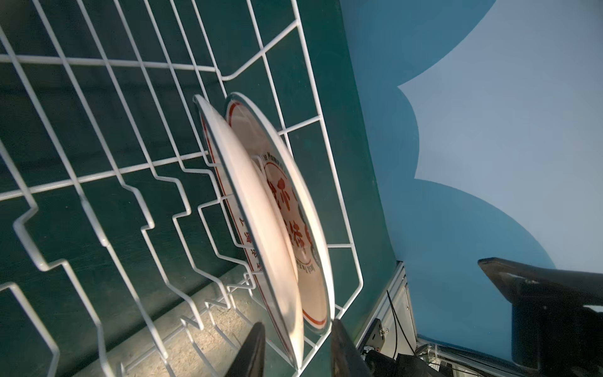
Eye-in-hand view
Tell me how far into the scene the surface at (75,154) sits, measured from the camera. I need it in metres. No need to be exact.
0.17 m
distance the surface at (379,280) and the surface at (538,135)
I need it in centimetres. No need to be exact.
42 cm
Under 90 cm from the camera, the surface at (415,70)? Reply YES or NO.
YES
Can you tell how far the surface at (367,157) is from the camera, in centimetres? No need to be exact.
53 cm
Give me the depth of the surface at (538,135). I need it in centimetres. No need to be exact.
39 cm
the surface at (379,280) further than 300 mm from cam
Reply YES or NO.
YES
